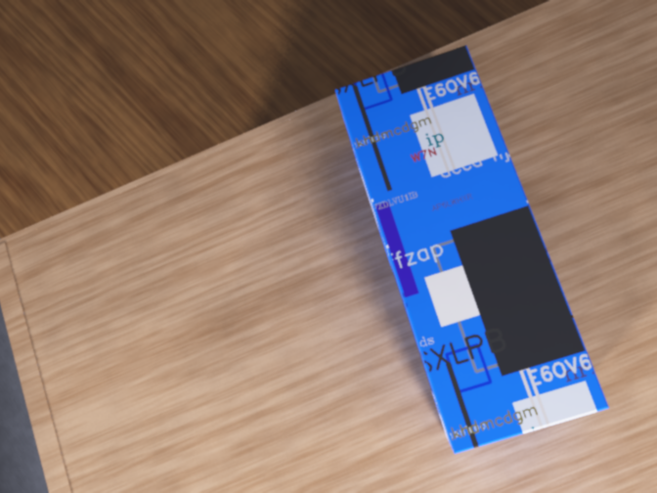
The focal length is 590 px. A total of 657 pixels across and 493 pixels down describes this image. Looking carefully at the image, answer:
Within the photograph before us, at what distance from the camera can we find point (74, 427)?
1.182 ft

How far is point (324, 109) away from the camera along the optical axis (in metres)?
0.38

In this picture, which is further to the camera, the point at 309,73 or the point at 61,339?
the point at 309,73

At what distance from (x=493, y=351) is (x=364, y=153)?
0.369 feet

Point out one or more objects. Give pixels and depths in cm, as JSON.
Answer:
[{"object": "box", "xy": [466, 253], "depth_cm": 27.7}]

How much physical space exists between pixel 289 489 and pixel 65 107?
2.209 ft

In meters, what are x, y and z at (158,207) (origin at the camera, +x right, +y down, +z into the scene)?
(-0.108, -0.025, 0.381)

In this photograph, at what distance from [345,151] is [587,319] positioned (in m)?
0.17

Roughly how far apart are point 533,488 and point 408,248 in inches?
5.99

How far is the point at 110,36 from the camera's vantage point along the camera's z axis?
0.83 m

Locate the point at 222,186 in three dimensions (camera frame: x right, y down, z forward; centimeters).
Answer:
(-6.7, -3.8, 37.8)

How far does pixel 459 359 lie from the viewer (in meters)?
0.27

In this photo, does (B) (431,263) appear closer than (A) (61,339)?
Yes

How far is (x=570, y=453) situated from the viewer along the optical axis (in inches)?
12.53

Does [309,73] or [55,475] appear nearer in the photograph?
[55,475]

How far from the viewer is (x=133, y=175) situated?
783 millimetres

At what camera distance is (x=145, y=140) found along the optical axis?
0.79m

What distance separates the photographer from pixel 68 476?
13.97 inches
